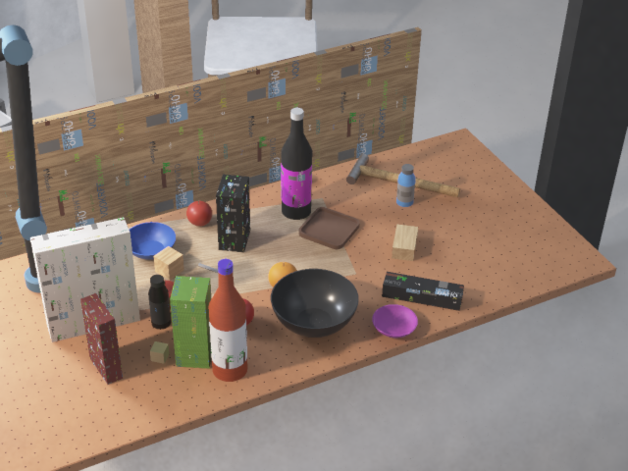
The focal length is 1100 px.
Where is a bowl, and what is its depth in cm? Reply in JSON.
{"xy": [394, 321], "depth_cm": 248.7}
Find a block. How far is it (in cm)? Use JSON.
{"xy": [159, 352], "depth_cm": 236.1}
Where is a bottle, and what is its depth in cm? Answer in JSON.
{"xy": [405, 186], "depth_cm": 277.7}
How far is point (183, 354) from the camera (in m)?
2.346
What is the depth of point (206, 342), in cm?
231.9
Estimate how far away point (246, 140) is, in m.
3.141
